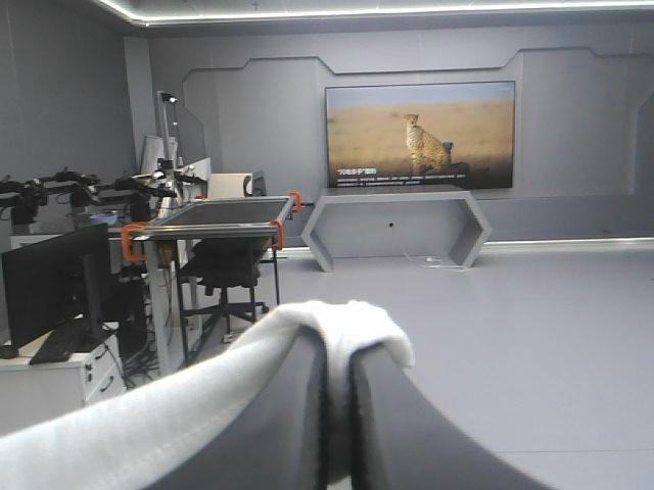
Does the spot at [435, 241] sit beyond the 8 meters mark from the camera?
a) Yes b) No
b
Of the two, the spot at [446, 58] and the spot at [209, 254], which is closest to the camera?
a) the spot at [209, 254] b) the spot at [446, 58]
a
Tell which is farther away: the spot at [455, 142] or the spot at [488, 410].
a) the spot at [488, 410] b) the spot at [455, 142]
b
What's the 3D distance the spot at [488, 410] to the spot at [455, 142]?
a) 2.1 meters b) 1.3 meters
a
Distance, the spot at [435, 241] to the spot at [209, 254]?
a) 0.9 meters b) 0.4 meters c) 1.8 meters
c
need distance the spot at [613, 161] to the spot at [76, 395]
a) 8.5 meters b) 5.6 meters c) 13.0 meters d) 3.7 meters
d
